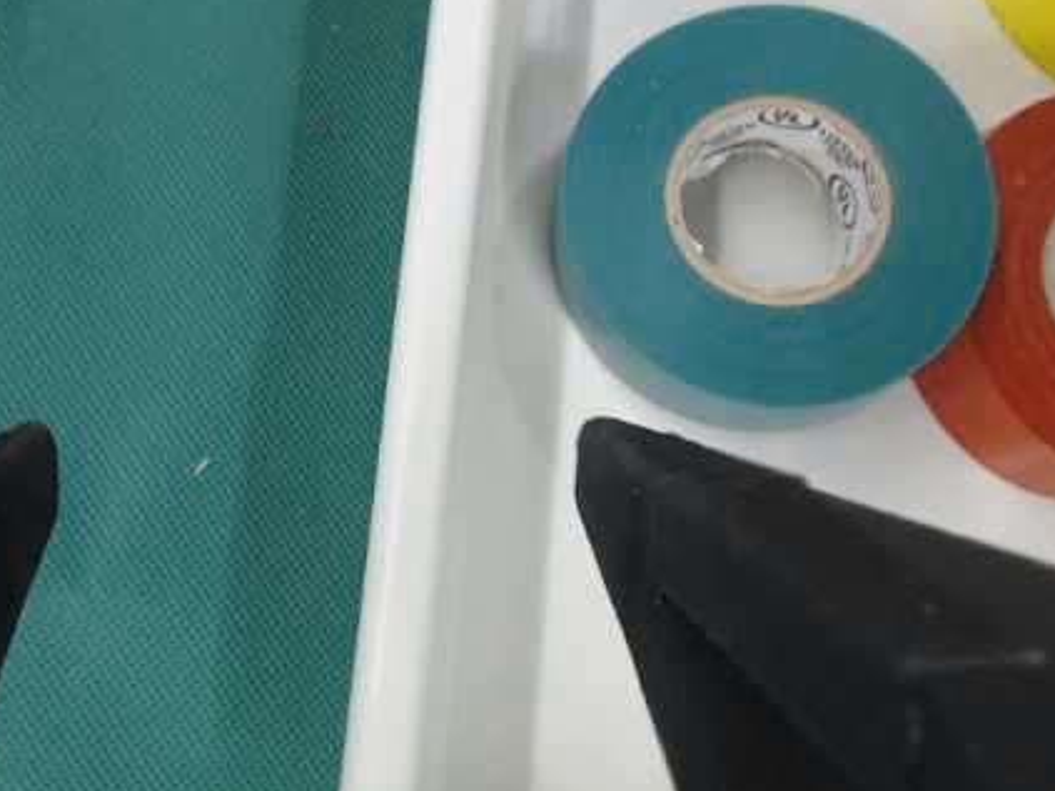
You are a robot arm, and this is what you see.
Input: What's the spatial distance between the red-orange roll at <1028, 385> and the teal tape roll at <811, 91> (inches)?
Output: I'd say 2.5 inches.
Input: would the teal tape roll at <811, 91> be more than 5.7 inches across
Yes or no?
Output: no
Input: Compute the depth of the red-orange roll at <1028, 385> in camera coordinates. Give it in inches.
Output: I'd estimate 10.9 inches.
Input: How far away from the viewer does the teal tape roll at <811, 91> sit (inches)?
Output: It's 10.8 inches away.
